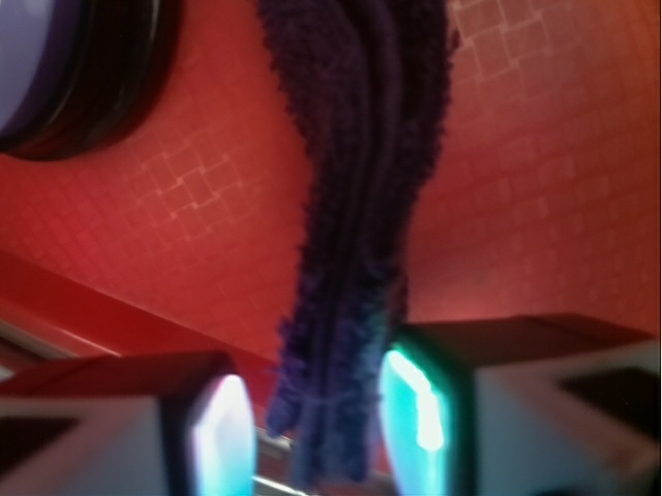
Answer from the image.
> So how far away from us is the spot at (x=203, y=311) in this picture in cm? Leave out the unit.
10.8
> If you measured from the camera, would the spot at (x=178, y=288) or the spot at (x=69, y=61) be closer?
spot at (x=69, y=61)
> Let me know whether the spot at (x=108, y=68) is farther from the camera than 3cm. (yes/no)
yes
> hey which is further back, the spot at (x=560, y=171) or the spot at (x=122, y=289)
spot at (x=122, y=289)
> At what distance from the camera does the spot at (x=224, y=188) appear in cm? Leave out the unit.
9.1
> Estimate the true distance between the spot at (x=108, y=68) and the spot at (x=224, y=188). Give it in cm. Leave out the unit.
3.7
